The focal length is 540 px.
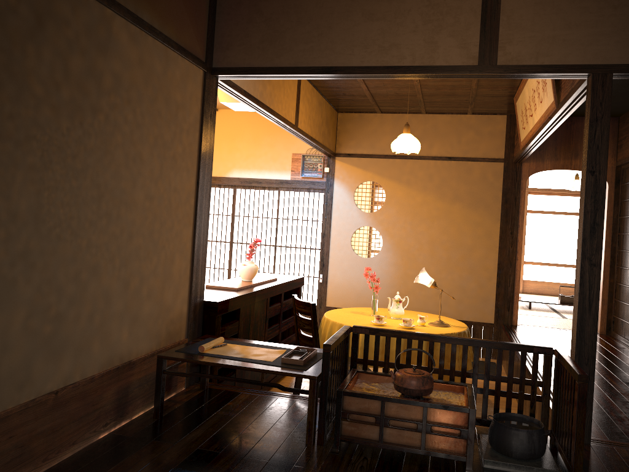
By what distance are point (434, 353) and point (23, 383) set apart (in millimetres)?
3173

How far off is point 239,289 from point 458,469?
2.24 metres

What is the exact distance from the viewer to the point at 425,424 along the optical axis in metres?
2.50

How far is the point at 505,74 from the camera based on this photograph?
3082 millimetres

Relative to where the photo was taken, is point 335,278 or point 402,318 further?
point 335,278

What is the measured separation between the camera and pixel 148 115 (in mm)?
2853

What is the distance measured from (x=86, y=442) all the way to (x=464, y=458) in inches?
67.8

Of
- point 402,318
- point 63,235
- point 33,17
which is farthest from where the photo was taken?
point 402,318

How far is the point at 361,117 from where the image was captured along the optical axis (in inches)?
284

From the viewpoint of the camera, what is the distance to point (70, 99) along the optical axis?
2273 millimetres

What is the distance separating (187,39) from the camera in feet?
10.5

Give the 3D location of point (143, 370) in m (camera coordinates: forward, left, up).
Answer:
(2.94, 0.92, -0.81)

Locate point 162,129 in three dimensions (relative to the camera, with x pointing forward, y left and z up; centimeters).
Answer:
(300, 84, 50)

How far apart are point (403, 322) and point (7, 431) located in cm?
320

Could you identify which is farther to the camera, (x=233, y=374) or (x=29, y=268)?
(x=233, y=374)

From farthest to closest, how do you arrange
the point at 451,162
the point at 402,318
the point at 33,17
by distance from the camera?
the point at 451,162 > the point at 402,318 > the point at 33,17

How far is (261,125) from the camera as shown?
24.8ft

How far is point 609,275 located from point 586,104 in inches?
163

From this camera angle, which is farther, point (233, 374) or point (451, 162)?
point (451, 162)

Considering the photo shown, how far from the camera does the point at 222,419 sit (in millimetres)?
2936

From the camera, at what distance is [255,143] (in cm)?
757

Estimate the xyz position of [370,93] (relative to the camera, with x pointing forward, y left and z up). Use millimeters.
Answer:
(6121, -625, 1428)

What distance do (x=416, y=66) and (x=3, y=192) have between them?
2.26 meters
